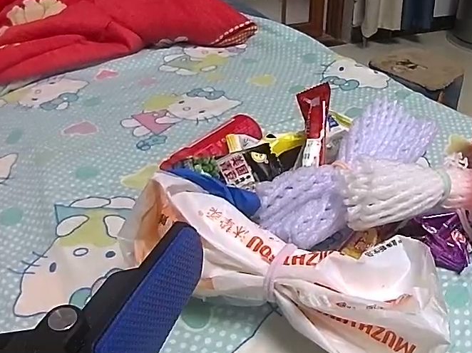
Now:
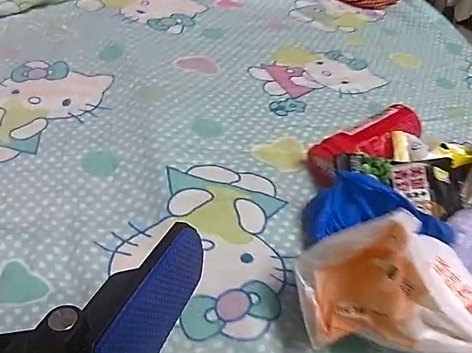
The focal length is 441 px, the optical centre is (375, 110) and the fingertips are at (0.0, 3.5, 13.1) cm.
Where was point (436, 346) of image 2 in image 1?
[228, 282]
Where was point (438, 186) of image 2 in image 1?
[259, 168]
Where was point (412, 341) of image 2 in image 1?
[209, 281]
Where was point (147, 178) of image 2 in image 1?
[42, 217]
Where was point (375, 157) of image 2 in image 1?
[205, 158]
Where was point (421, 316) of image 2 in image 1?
[207, 257]
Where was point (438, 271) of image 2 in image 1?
[210, 217]
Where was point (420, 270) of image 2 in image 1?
[191, 219]
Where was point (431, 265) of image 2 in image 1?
[203, 213]
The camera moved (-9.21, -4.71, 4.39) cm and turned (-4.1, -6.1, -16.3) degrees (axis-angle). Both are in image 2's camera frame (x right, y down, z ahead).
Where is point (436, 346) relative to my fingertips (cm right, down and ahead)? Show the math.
Same point in image 1: (228, 282)
Lens distortion: too large to triangulate
Depth by eye ≈ 15.8 cm
Right of the camera ≈ 2.5 cm
Down from the camera ≈ 9.5 cm
From the fingertips = (right, down, depth) − fingertips = (2.5, 9.5, 15.8) − (0.0, 3.5, 13.1) = (2.5, 6.0, 2.7) cm
Would the fingertips close on that exact spot? no
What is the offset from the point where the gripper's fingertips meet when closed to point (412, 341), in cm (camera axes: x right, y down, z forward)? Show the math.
Same point in image 1: (209, 281)
Lens distortion: too large to triangulate
Depth by eye ≈ 15.8 cm
Right of the camera ≈ 1.5 cm
Down from the camera ≈ 9.2 cm
From the fingertips = (right, down, depth) − fingertips = (1.5, 9.2, 15.8) − (0.0, 3.5, 13.1) = (1.5, 5.7, 2.7) cm
Would the fingertips close on that exact spot? no
